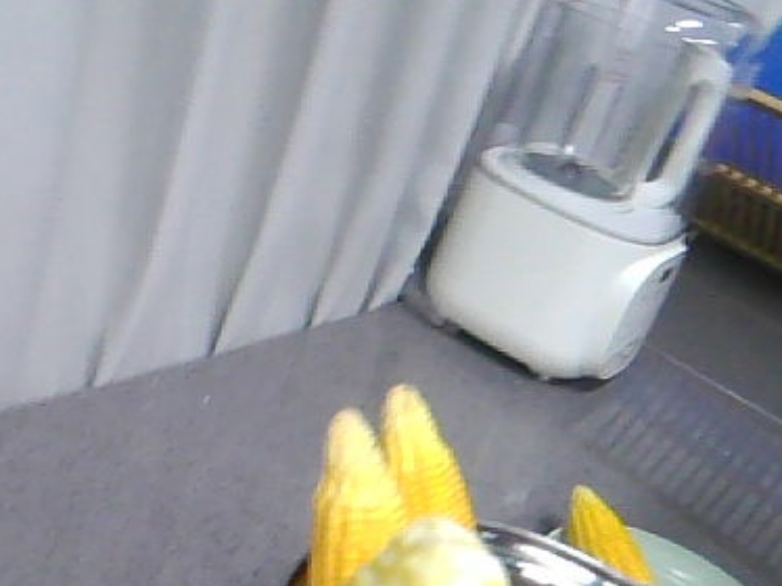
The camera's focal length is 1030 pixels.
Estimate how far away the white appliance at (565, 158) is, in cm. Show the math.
True span ≈ 20.3 cm
Edges: (493, 127), (679, 208)
Apparent span = √((679 - 493)² + (208 - 127)²) = 203 px
Depth = focal length × true span / apparent span = 1030 × 20.3 / 203 = 103.0 cm
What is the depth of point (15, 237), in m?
0.606
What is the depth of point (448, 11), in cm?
83.1
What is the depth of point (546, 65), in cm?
94.3
